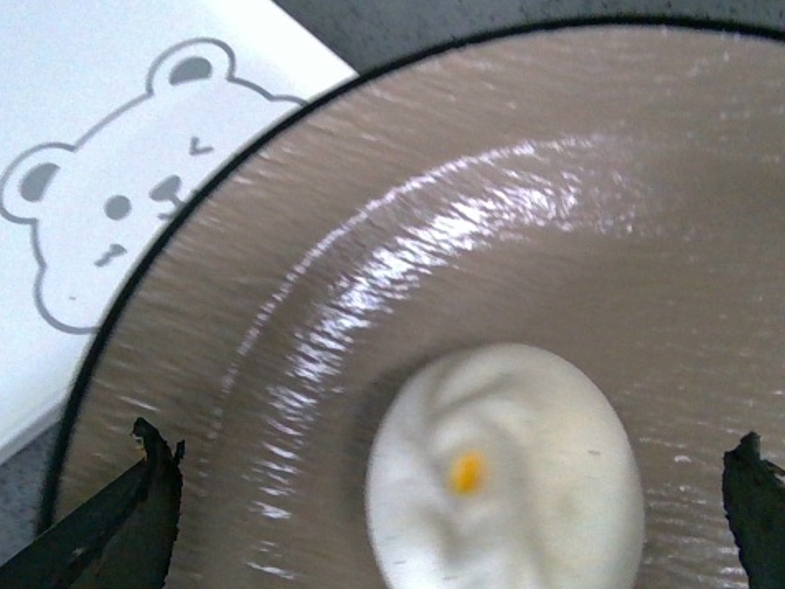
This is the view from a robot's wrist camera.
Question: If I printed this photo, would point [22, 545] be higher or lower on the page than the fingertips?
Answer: lower

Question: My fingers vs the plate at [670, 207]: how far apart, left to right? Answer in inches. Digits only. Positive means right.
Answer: +2.3

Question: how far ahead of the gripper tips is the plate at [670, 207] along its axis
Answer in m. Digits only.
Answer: 0.072

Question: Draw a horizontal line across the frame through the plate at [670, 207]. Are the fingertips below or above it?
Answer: below

